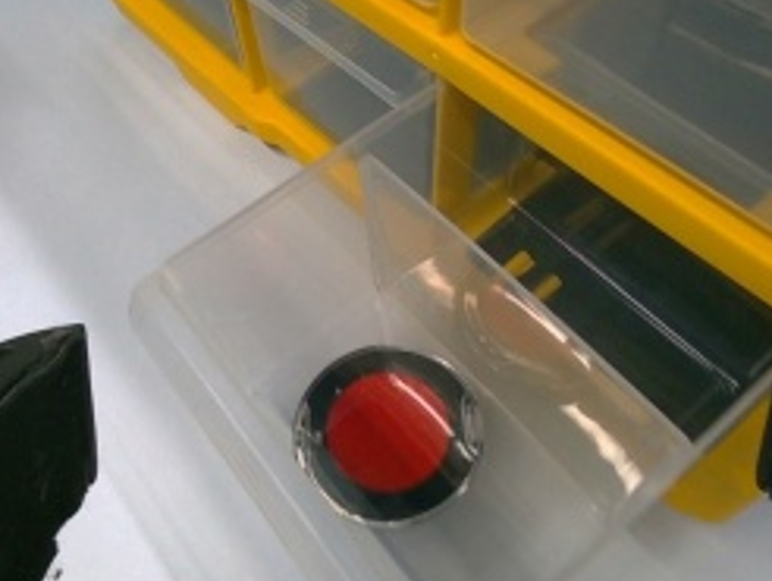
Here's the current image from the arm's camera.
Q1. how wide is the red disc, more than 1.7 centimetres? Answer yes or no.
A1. yes

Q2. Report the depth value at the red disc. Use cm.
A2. 22.2 centimetres

